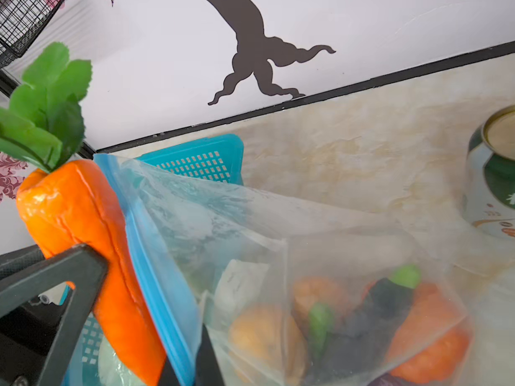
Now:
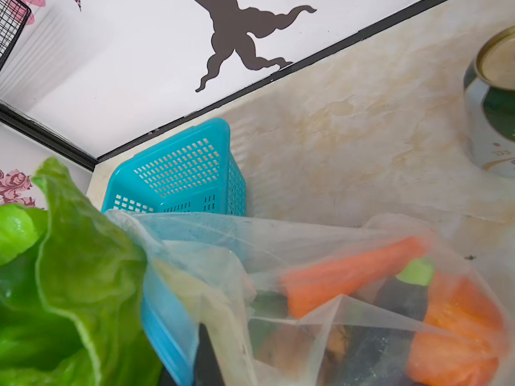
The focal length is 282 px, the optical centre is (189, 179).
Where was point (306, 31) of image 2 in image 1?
[323, 69]
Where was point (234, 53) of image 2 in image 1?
[251, 75]
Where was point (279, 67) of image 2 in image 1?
[292, 97]
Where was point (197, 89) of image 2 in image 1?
[210, 103]
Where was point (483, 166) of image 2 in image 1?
[473, 223]
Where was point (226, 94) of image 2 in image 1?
[237, 113]
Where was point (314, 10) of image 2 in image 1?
[333, 51]
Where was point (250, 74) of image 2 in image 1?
[263, 98]
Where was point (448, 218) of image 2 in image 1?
[436, 265]
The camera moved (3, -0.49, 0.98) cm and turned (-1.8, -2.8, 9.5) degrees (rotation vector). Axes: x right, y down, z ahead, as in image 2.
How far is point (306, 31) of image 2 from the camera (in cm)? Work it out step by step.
Same point in image 1: (323, 69)
Lens distortion: small, but non-square pixels can throw off triangulation
Estimated depth ≈ 45.9 cm
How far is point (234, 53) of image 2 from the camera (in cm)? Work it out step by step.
Same point in image 1: (251, 75)
Lens distortion: small, but non-square pixels can throw off triangulation
Estimated depth ≈ 51.5 cm
